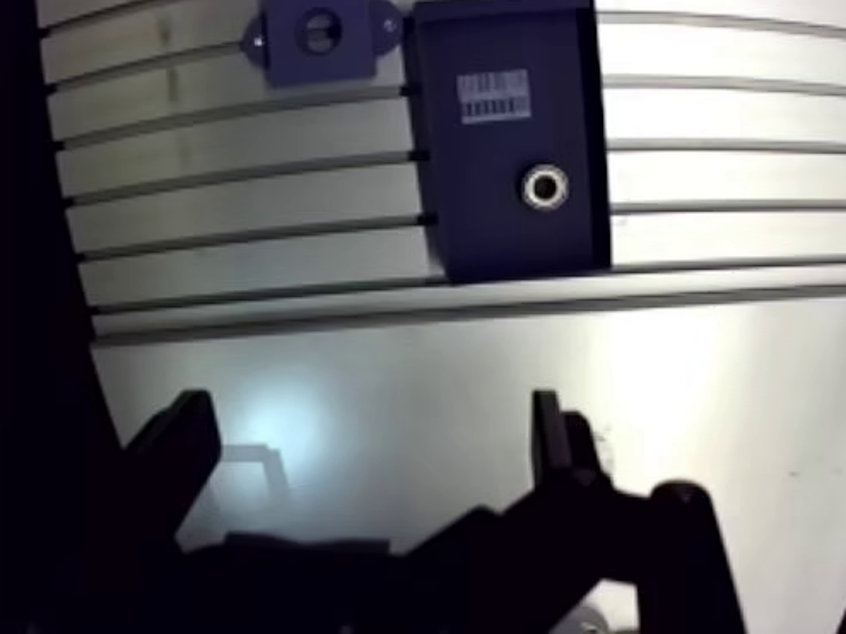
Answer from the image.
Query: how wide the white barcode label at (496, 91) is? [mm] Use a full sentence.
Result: From the image, the width of the white barcode label at (496, 91) is estimated at 50mm.
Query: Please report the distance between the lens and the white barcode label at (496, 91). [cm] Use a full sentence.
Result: The estimated depth of the white barcode label at (496, 91) from the camera is 45cm.
